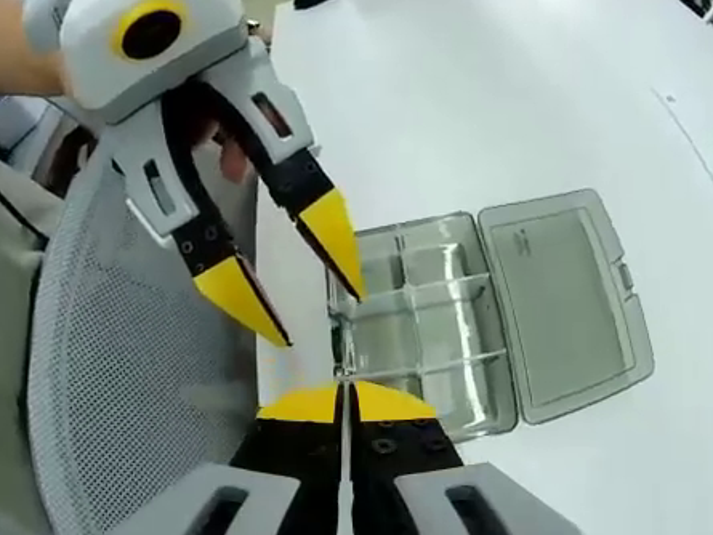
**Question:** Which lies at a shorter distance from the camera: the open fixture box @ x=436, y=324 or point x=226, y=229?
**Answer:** Should be point x=226, y=229.

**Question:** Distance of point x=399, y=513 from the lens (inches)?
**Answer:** Roughly 2 in.

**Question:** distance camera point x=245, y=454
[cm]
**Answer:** Point x=245, y=454 sits about 7 cm away.

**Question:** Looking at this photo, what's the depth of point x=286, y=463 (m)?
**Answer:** About 0.07 m from the camera.

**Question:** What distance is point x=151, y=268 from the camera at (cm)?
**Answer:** That's 27 cm.

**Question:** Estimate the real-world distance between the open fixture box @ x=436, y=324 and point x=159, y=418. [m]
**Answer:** About 0.25 m.

